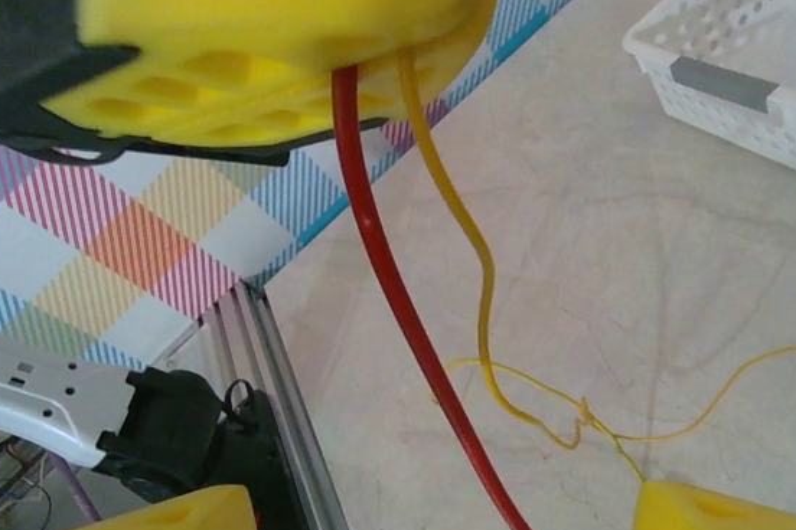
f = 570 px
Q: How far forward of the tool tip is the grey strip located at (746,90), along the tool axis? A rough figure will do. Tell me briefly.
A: The axial distance from the jaws to the grey strip located at (746,90) is 0.28 m.
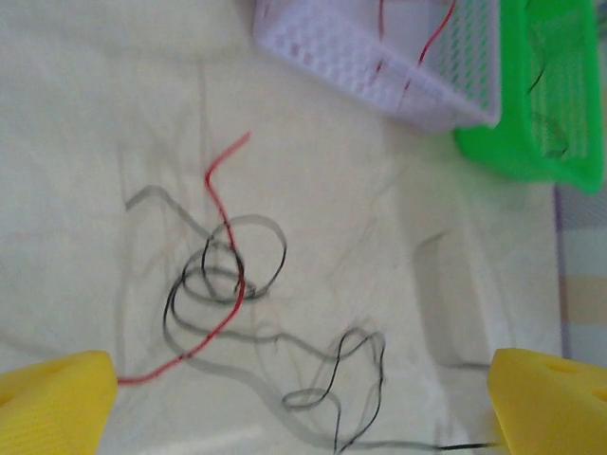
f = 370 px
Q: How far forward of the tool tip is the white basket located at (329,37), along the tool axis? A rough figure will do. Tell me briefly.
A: The axial distance from the jaws to the white basket located at (329,37) is 0.23 m.
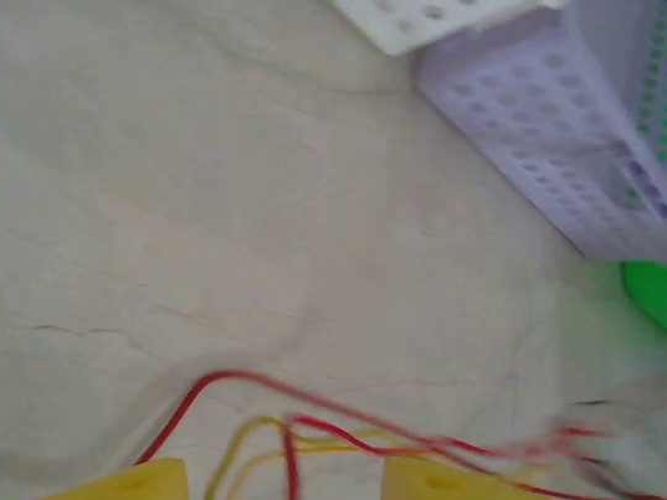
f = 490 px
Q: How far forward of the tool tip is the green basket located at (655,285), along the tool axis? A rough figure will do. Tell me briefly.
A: The axial distance from the jaws to the green basket located at (655,285) is 0.29 m.
